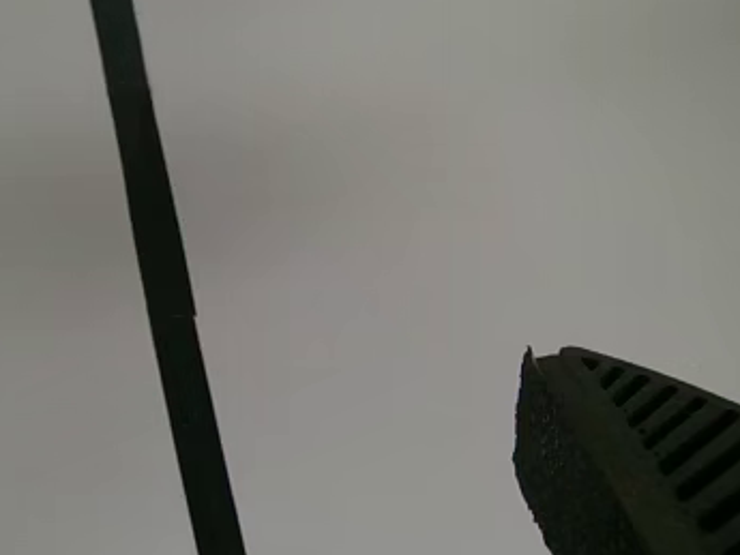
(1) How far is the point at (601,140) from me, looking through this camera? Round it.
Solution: 39 cm.
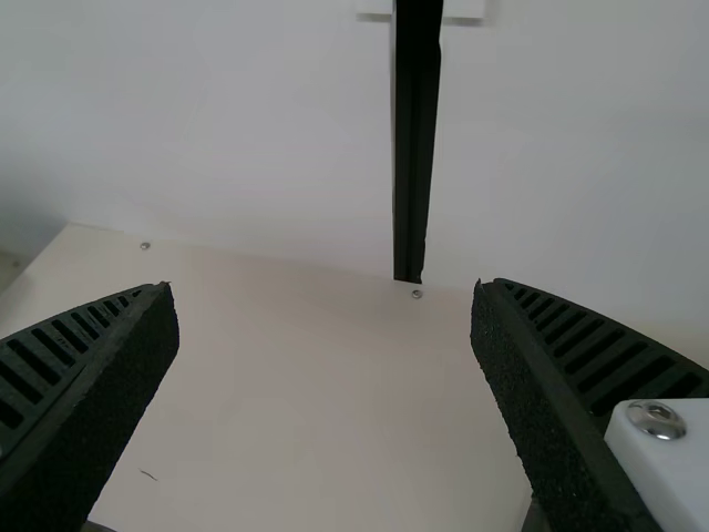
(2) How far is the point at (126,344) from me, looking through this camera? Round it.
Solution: 9 cm.
